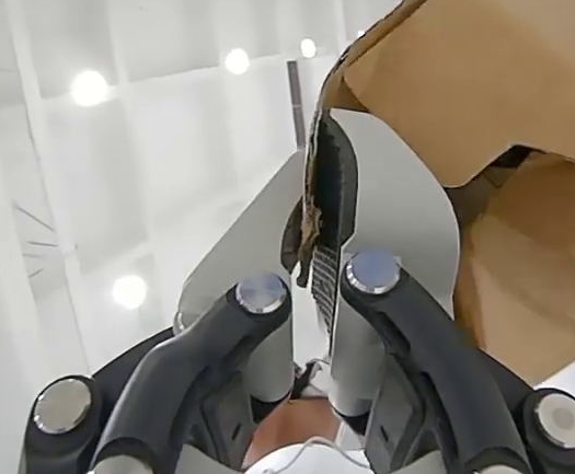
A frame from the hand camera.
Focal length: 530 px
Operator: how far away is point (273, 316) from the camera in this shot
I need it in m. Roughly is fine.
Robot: ~0.09 m
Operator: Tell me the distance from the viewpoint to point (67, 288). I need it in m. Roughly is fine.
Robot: ~4.64 m
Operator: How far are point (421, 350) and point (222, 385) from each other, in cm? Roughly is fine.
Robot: ~3 cm
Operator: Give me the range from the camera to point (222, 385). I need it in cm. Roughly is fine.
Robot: ~9 cm
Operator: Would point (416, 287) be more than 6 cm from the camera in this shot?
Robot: yes
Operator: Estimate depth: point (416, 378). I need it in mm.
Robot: ~82 mm
